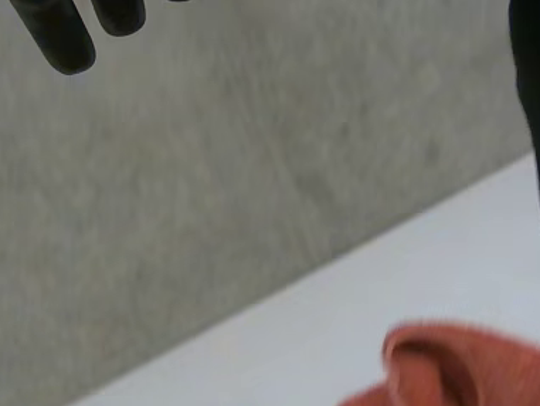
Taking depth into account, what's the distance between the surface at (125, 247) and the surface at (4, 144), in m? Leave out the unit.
0.168

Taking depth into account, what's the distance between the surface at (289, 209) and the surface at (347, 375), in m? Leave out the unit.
0.262

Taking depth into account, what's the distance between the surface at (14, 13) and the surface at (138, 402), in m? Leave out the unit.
0.420

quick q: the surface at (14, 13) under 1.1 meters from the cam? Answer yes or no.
Yes

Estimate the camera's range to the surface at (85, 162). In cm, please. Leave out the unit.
61.6

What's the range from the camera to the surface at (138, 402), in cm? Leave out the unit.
58.1

